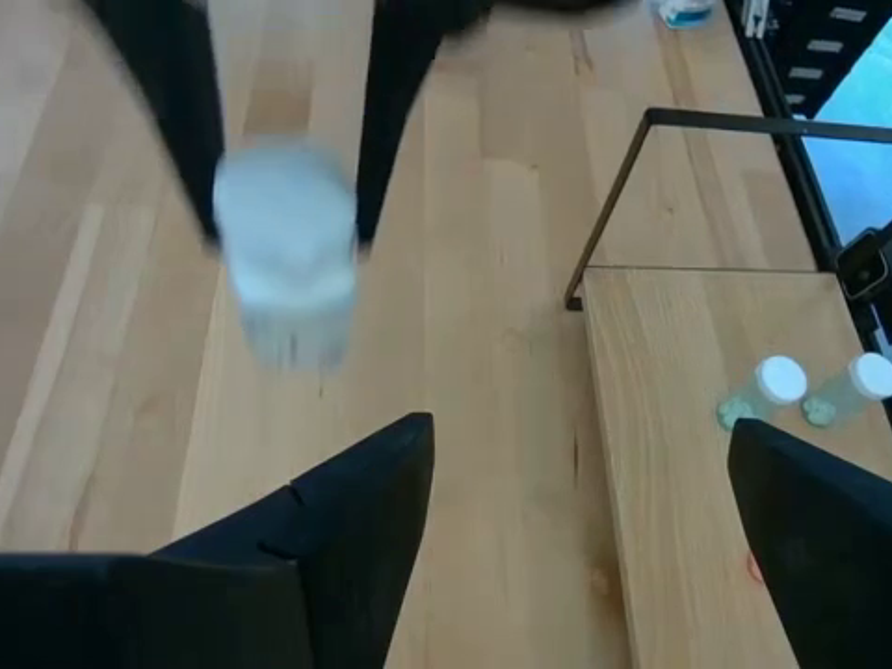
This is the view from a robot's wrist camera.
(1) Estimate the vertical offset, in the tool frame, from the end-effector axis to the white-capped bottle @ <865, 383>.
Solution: down: 3.2 inches
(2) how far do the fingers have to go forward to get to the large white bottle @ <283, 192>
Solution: approx. 2.9 inches
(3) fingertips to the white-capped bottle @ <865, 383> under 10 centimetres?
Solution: no
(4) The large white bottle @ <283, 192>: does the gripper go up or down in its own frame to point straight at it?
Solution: up
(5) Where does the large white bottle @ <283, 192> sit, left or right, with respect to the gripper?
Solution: left
